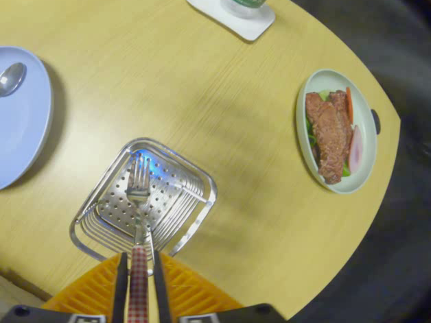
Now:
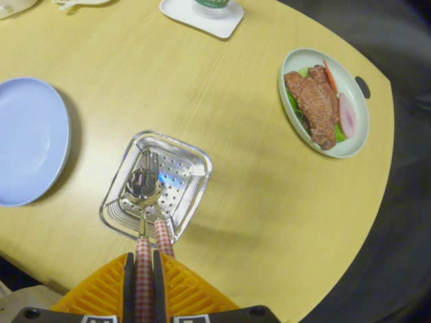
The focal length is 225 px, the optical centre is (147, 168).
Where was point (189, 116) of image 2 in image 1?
[191, 119]
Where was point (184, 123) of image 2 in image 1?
[184, 126]
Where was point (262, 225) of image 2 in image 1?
[244, 249]
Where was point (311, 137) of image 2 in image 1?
[319, 168]
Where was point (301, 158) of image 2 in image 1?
[301, 185]
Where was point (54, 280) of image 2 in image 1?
[15, 272]
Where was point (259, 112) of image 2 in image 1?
[268, 127]
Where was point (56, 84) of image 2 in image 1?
[47, 58]
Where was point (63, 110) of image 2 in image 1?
[48, 88]
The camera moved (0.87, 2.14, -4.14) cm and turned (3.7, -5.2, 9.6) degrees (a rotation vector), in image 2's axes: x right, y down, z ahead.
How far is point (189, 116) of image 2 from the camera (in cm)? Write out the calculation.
Same point in image 1: (191, 119)
Lens distortion: too large to triangulate
Estimated depth ≈ 30.3 cm
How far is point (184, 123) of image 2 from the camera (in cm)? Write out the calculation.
Same point in image 1: (184, 126)
Lens distortion: too large to triangulate
Estimated depth ≈ 30.3 cm
